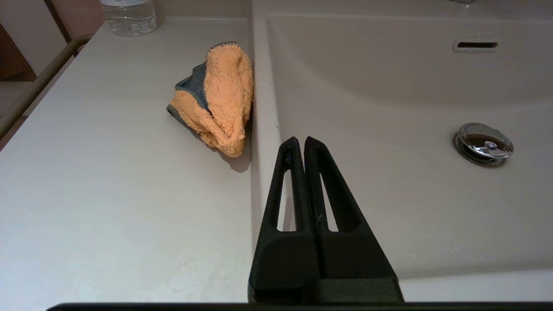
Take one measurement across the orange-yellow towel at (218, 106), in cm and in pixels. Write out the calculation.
Actual size ≈ 7.0 cm
Opposite edges: (197, 132), (251, 68)
Size in pixels = √((251 − 197)² + (132 − 68)²) = 84 px
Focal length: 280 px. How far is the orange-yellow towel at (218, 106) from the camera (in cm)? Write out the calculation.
Distance from the camera = focal length × actual size ÷ size in pixels = 280 × 7.0 ÷ 84 = 23.3 cm
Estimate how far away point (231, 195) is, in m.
0.232
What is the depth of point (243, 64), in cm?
23.9
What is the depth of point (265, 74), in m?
0.232
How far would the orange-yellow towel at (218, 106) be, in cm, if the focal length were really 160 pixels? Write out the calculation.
Distance from the camera = focal length × actual size ÷ size in pixels = 160 × 7.0 ÷ 84 = 13.3 cm
